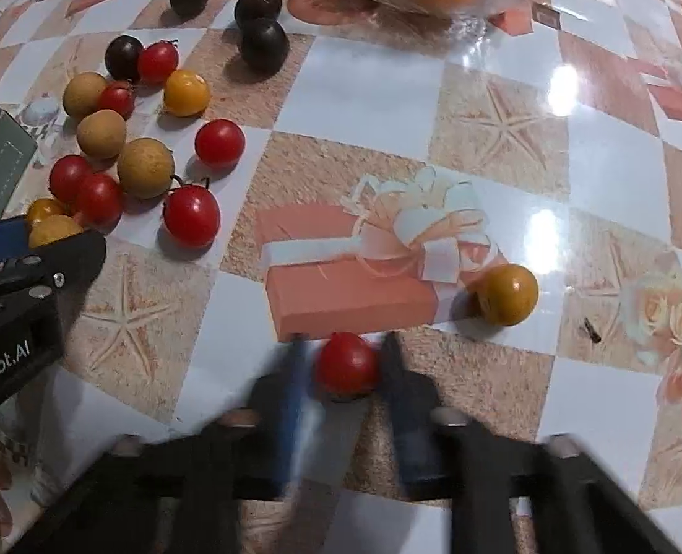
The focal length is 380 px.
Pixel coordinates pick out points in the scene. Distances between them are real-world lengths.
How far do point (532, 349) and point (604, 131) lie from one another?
0.120 metres

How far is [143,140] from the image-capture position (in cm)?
13.1

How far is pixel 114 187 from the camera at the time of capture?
5.34 inches

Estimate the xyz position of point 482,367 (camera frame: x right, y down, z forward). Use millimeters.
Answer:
(51, 33, 128)

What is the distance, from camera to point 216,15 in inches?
6.93

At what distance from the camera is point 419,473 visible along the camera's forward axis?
0.225 feet

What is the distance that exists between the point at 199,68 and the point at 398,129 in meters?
0.108

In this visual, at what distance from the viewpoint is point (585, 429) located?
0.120 m

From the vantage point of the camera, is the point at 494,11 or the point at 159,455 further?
the point at 494,11

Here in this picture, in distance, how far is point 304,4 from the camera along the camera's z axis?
6.87 inches

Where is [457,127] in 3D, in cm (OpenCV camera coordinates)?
(5.1, -6.4, 15.1)

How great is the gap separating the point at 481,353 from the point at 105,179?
0.163 m

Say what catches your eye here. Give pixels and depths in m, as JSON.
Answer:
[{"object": "red tomato", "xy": [348, 363], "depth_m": 0.112}, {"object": "yellow fruit", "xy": [507, 293], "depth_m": 0.116}]

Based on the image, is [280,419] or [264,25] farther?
[264,25]

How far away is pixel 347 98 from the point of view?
156 millimetres

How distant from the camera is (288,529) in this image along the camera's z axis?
0.379 feet

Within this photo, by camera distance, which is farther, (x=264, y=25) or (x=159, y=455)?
(x=264, y=25)

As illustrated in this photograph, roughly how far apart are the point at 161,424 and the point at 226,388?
3.2 cm
